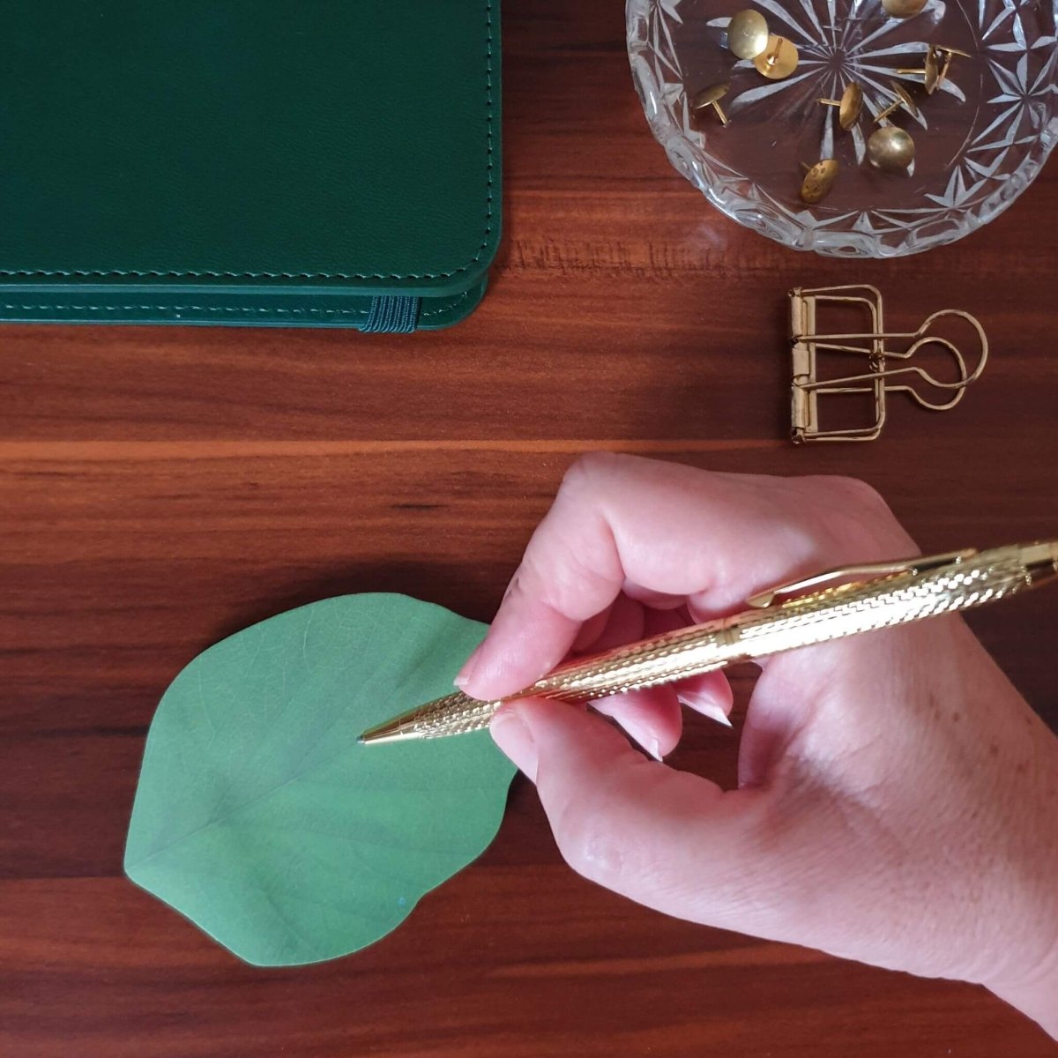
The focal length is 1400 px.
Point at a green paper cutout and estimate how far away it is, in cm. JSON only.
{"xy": [309, 782], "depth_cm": 29.5}
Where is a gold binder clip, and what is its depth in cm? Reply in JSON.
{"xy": [874, 361], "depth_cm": 31.7}
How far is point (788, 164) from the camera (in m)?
0.314
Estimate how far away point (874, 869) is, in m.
0.243
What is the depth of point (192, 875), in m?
0.289
